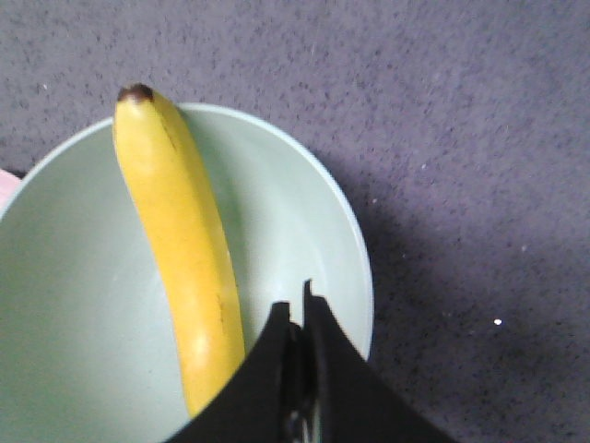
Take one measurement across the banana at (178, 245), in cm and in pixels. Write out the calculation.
Actual size ≈ 3.8 cm
Opposite edges: (153, 253), (223, 233)
Size in pixels = √((223 − 153)² + (253 − 233)²) = 73 px
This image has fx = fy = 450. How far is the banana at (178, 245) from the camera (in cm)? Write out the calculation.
Distance from the camera = focal length × actual size ÷ size in pixels = 450 × 3.8 ÷ 73 = 23.4 cm
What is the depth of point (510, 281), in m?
0.288
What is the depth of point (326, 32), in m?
0.358
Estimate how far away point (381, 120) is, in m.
0.332
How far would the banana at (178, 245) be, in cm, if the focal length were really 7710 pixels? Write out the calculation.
Distance from the camera = focal length × actual size ÷ size in pixels = 7710 × 3.8 ÷ 73 = 401.3 cm
